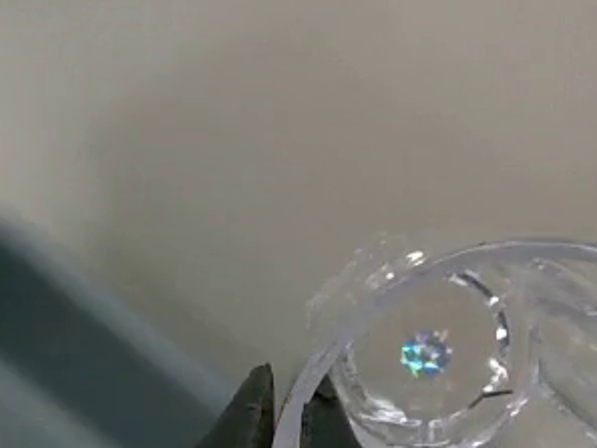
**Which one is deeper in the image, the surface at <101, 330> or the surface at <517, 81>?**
The surface at <101, 330>

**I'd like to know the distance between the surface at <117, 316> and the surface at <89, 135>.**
About 14 centimeters

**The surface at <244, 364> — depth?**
About 64 centimeters

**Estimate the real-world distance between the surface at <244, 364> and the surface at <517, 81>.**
About 33 centimeters

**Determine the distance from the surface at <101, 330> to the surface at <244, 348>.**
About 11 centimeters

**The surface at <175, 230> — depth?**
About 60 centimeters

